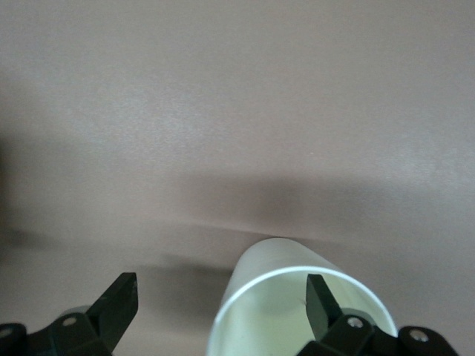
What move in the plane perpendicular to the gripper's axis makes the tool tip face the cup head-on? Answer in centimeters. A rough figure will do. Leave out the unit. Use signs: + is right and up.
=> (2, -3)
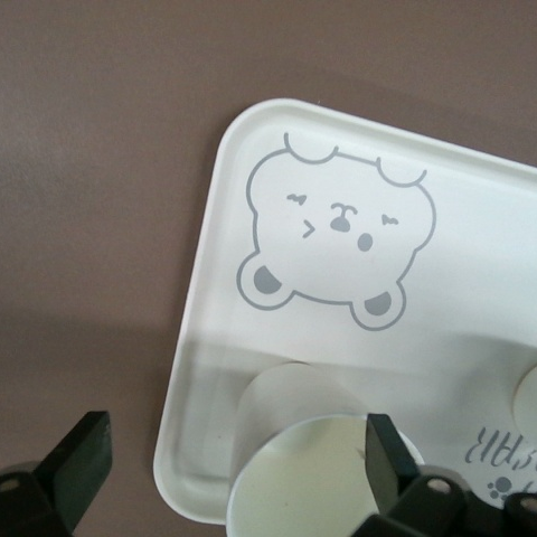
What move in the plane perpendicular to the gripper's axis makes the tool tip face the cream bear-printed tray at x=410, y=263 head-on? Answer in centimeters. A rough figure will do. Leave out the unit. Count right and up as positive.
=> (9, 6)
